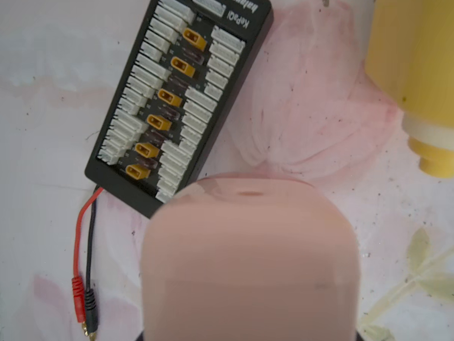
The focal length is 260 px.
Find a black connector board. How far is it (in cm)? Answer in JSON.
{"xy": [207, 21], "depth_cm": 14.9}
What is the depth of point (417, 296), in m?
0.160
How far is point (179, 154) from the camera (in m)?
0.159
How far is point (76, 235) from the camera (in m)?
0.200
